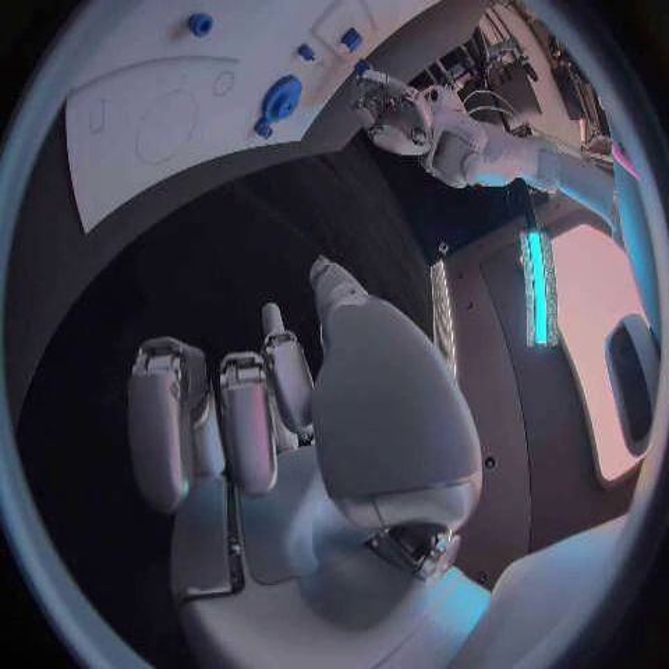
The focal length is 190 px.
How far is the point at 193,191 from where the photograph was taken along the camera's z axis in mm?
195

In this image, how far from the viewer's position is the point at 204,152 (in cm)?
15.2

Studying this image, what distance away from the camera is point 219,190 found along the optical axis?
24.4 cm

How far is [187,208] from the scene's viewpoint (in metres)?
0.202

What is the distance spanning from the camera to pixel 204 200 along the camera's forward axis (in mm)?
222
